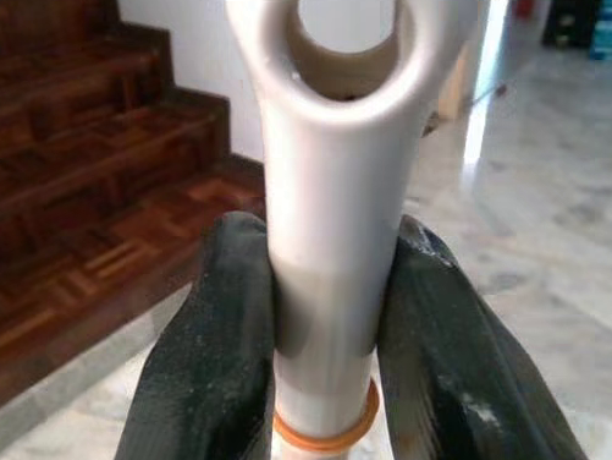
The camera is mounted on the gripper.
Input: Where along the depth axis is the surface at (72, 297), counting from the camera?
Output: 98.9 cm
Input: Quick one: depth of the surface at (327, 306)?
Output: 7.9 cm
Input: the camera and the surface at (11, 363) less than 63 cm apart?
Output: No
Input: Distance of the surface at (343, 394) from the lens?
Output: 9.7 cm
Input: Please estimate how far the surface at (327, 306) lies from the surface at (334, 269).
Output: 0.8 cm
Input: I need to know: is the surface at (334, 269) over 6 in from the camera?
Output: No
